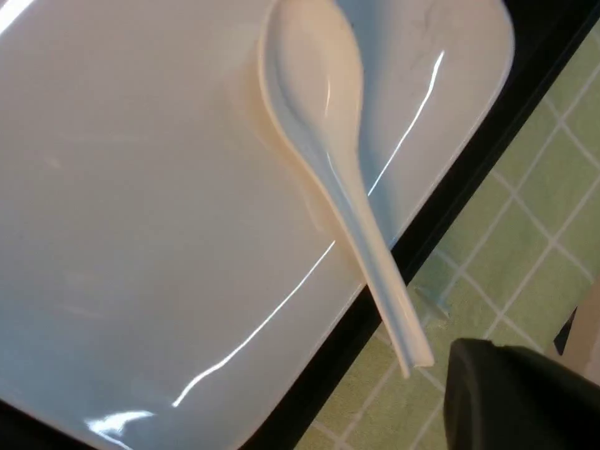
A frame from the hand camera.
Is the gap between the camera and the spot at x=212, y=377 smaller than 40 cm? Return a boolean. True
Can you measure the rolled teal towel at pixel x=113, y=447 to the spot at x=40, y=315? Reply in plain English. I can't see the rolled teal towel here.
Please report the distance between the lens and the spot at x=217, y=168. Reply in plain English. The z-distance from the camera to the spot at x=217, y=168 is 21.2 cm.
